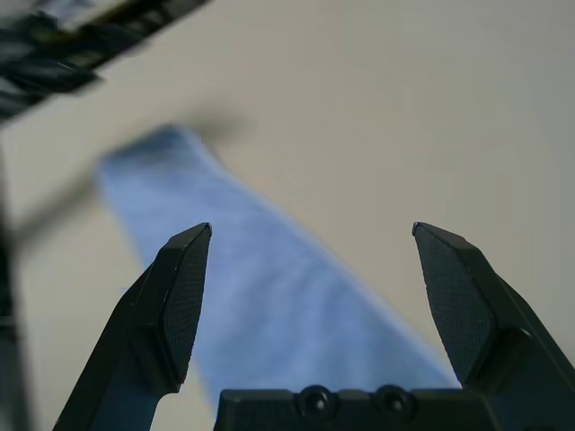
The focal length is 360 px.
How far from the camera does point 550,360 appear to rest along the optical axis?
67mm

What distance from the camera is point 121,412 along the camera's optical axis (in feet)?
0.24

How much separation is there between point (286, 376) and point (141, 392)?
0.18m

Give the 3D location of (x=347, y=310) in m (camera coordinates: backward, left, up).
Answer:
(-0.260, -0.048, -0.070)

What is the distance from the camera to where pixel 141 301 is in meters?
0.09

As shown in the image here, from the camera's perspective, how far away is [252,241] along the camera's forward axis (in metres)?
0.32

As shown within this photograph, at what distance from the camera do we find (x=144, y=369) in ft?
0.28

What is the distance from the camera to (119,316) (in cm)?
8.2

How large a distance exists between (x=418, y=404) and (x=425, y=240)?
65 mm

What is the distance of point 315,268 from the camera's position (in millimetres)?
287

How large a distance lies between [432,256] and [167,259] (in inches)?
3.17

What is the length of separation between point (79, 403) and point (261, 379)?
198 mm

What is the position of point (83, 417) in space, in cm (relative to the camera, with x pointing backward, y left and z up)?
(-6.4, 3.6, -3.7)

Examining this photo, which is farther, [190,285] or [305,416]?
[190,285]

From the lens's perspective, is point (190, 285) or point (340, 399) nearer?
point (340, 399)

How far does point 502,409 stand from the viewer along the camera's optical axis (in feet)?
0.26

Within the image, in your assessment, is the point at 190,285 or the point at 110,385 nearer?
the point at 110,385

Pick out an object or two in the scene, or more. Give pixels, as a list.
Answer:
- towel (269, 305)
